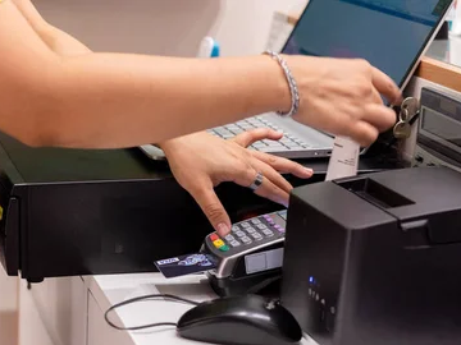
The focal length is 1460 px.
**Please tell me how long the silver bracelet is.**
6 cm.

**Which of the laptop keyboard and the silver bracelet is at the greater distance from the camera?**
The laptop keyboard.

